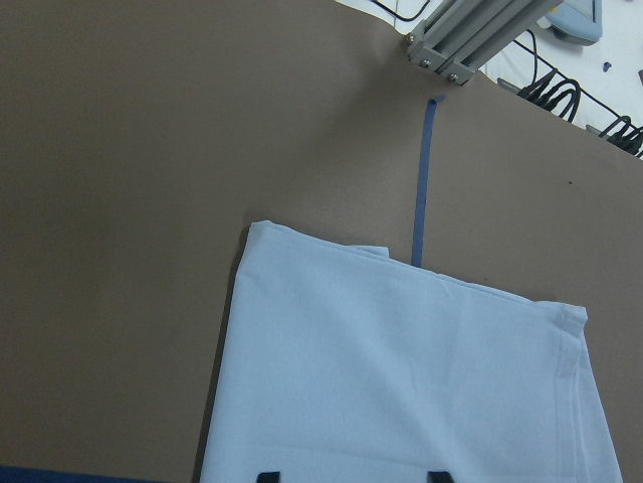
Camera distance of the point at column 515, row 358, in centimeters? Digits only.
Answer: 40.0
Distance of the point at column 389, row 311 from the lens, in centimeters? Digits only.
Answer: 35.8
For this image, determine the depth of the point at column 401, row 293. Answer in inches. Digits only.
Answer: 14.4
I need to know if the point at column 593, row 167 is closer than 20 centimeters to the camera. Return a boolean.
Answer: False
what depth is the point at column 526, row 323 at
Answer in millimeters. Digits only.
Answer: 416
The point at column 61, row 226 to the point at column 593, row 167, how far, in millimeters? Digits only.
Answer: 523
